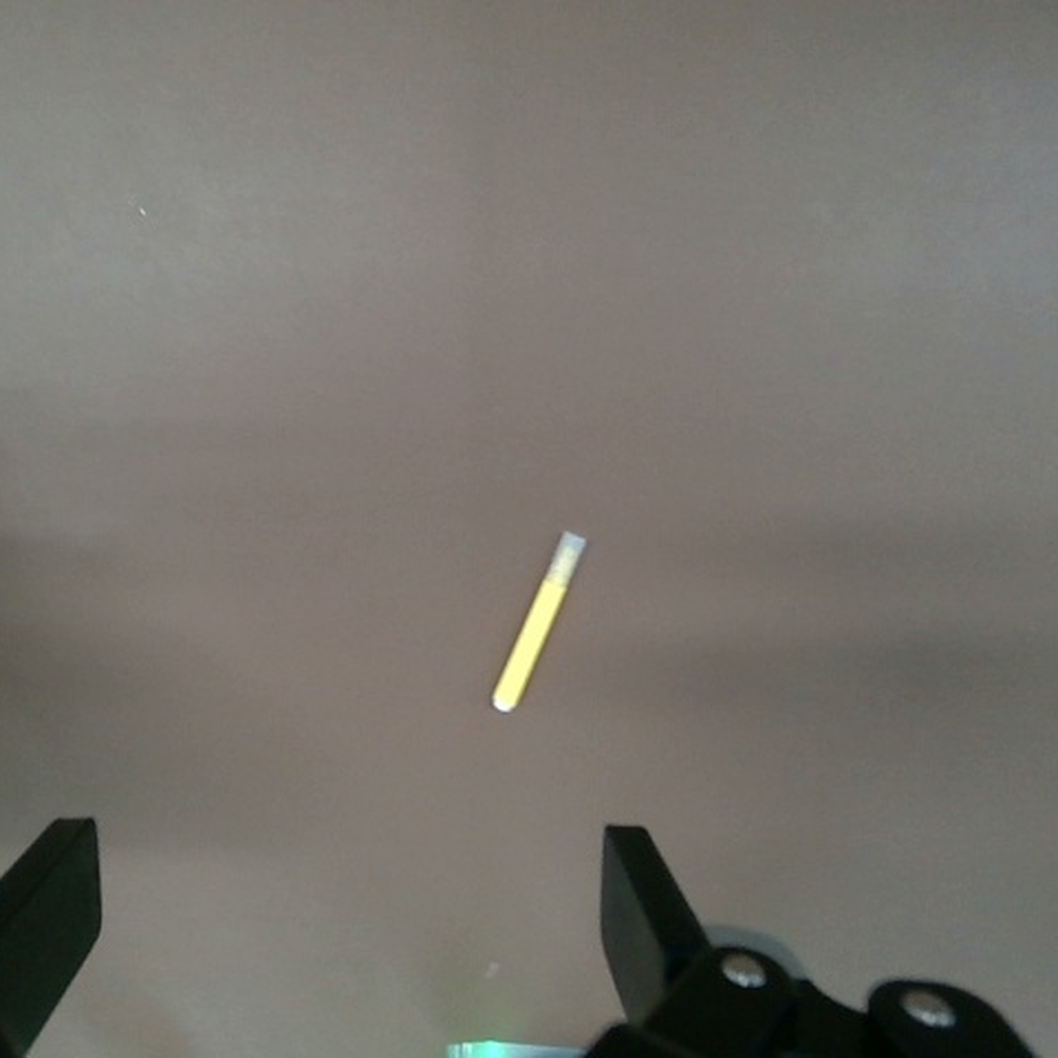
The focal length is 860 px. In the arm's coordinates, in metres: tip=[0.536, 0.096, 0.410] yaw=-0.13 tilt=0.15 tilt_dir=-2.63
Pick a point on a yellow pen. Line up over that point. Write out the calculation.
Yellow pen: pixel (554, 585)
Going straight down, the gripper lands at: (467, 494)
Gap right in the image ≈ 0.058 m
Gap up in the image ≈ -0.061 m
Image right, in the arm's axes = (cos(yaw), sin(yaw)) = (cos(-0.13), sin(-0.13)) = (0.992, -0.130)
Image up, in the arm's axes = (-sin(yaw), cos(yaw)) = (0.130, 0.992)
Move = gap right × image right + gap up × image up = 0.058 × (0.992, -0.130) + (-0.061) × (0.130, 0.992) = (0.050, -0.068) m
New position = tip + move = (0.536, 0.096) + (0.050, -0.068) = (0.586, 0.028) m
Length of the move = √(0.050² + (-0.068)²) = 0.084 m
Lined up to begin with (within 0.02 m)? 0.084 ≥ 0.02, so no
